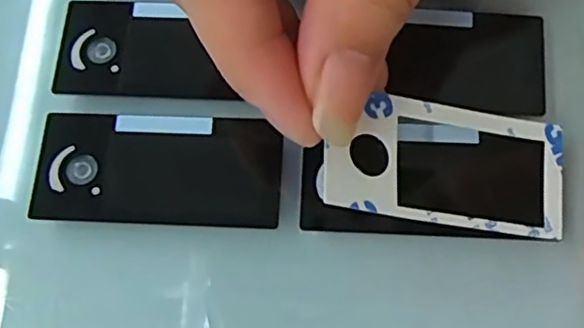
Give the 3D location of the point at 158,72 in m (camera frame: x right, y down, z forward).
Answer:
(-0.034, -0.023, 0.162)

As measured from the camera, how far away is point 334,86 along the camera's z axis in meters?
0.12

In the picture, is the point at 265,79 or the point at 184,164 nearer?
the point at 265,79

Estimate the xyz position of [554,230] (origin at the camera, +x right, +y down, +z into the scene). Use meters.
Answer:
(0.059, 0.015, 0.143)

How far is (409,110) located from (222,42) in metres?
0.05

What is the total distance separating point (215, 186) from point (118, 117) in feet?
0.10

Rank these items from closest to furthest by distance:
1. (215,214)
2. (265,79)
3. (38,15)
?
(265,79) → (215,214) → (38,15)

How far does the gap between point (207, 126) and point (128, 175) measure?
0.074 ft

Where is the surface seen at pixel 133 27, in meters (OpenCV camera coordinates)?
(-0.042, -0.036, 0.167)

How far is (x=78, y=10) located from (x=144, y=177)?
5.2cm

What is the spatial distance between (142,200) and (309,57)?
57 millimetres

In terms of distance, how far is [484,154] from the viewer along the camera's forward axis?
0.15m

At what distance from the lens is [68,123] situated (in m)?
0.16

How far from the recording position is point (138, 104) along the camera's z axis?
159 millimetres

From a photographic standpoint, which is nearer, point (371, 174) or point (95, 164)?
point (371, 174)

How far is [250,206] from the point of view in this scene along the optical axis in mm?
150

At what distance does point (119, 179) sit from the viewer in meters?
0.15

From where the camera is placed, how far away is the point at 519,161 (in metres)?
0.15

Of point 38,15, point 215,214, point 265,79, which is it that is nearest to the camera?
point 265,79

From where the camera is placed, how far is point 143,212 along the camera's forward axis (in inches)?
5.87

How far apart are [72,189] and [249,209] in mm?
43

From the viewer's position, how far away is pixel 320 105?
0.12 m

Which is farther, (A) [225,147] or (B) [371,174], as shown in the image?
(A) [225,147]
